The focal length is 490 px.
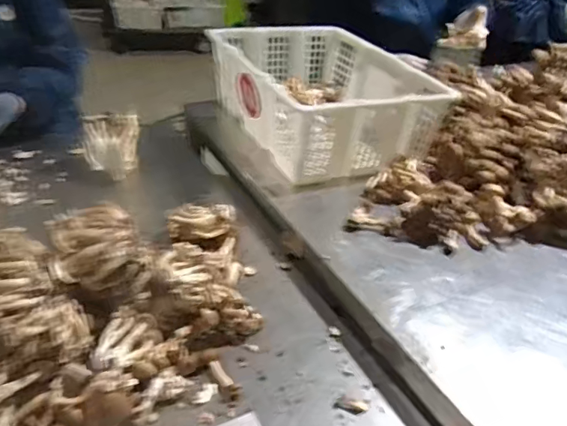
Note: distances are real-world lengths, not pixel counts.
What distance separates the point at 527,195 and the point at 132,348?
722 millimetres

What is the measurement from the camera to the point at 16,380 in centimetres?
50.2

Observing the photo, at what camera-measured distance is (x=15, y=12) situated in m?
0.97

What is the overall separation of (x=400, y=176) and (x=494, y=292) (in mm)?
279

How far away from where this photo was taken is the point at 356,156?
95.7 centimetres

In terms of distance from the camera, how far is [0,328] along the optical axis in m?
0.51

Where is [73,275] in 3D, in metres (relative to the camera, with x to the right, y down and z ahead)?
(-0.229, 0.068, 0.543)

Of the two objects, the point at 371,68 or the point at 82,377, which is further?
the point at 371,68

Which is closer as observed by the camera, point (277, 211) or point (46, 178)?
point (277, 211)

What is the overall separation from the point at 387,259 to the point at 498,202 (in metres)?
0.26

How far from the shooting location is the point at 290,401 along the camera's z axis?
60.2 cm

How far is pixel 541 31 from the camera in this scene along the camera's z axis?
163.1 centimetres

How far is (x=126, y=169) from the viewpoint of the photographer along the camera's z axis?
0.95m

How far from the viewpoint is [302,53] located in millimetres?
1205

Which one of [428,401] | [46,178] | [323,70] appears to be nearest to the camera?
[428,401]

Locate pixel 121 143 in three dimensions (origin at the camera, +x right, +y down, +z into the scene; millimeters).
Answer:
(-301, -129, 927)

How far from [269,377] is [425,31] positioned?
1.11 m

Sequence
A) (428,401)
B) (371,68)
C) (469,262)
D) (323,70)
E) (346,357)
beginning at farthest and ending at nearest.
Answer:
(323,70)
(371,68)
(469,262)
(346,357)
(428,401)

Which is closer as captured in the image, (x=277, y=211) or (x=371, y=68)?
(x=277, y=211)

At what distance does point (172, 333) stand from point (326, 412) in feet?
0.71

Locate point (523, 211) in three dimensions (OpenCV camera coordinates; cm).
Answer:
(40.1, -0.2, 82.1)

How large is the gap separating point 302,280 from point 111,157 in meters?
0.44

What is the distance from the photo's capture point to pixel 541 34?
64.33 inches
